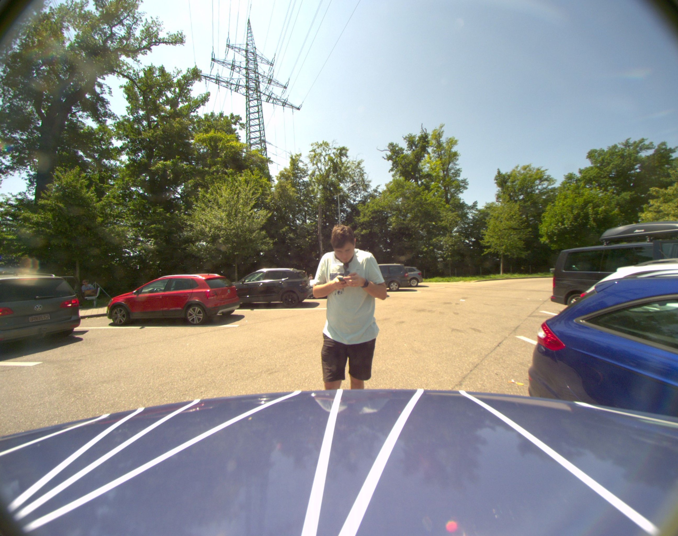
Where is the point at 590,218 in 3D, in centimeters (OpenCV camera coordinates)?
(2449, -512, 2328)

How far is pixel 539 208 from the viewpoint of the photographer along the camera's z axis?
127ft

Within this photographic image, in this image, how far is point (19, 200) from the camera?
59.3 ft

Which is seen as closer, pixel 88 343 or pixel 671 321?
pixel 671 321

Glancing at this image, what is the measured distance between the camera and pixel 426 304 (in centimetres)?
1009

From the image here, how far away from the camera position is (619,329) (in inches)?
56.0

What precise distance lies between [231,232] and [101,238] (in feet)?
20.7

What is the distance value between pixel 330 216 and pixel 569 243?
26.7 meters

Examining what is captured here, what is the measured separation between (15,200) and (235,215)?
16.6 metres

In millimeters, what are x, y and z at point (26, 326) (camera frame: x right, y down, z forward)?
(-6603, 1176, 5008)

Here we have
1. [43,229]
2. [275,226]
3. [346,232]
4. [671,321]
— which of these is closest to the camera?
[671,321]

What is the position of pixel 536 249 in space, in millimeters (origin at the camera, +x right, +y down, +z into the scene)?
(34914, -3828, 42268)

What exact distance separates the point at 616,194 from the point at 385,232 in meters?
51.3

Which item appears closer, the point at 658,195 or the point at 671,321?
the point at 671,321

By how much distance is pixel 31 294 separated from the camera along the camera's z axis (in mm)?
5594

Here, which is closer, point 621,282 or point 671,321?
point 671,321

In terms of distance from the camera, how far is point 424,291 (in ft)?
49.5

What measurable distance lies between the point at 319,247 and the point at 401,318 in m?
20.3

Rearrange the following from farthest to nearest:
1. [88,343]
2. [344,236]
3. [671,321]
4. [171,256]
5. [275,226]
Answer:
1. [344,236]
2. [275,226]
3. [171,256]
4. [88,343]
5. [671,321]

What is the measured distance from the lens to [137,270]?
62.8ft

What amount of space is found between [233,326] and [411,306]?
660 centimetres

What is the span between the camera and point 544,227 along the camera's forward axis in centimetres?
2673

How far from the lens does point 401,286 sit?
573 inches
